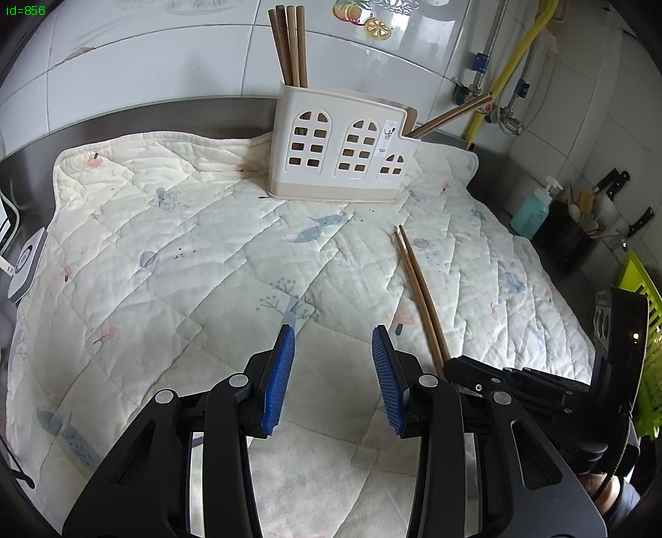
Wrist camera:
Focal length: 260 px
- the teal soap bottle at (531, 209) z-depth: 42.7 centimetres
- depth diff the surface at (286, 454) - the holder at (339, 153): -16.2 centimetres
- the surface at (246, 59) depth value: 23.9 centimetres
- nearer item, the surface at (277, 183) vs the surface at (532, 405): The surface at (532, 405)
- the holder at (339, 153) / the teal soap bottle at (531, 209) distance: 45.3 centimetres
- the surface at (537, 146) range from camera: 44.1 centimetres
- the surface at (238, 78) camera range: 25.7 centimetres
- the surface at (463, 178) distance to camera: 49.7 centimetres
